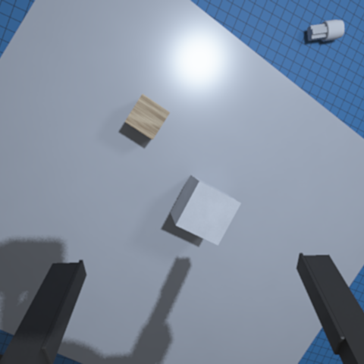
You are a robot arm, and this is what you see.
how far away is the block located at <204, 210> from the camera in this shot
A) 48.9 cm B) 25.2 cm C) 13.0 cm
B)
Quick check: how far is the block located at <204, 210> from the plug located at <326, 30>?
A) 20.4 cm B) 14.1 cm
A)
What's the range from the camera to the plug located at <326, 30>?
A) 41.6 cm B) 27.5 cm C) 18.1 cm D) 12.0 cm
B)
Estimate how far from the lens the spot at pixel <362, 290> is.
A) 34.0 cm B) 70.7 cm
A)
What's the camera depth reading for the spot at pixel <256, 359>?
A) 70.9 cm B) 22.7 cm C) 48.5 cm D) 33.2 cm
D)
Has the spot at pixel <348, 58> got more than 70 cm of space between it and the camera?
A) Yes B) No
B)
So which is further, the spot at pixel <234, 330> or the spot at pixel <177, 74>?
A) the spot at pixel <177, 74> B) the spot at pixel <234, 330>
B)
